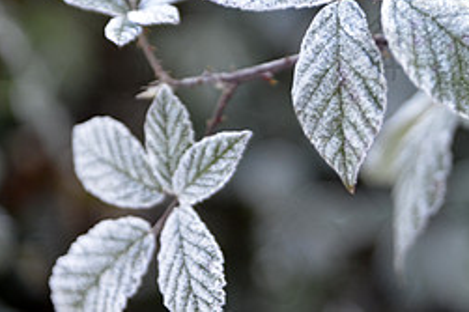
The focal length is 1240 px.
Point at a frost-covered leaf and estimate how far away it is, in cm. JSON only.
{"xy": [341, 88], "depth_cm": 27.3}
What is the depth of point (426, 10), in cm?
27.6
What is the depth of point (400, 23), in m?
0.274
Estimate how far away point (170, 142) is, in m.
0.297
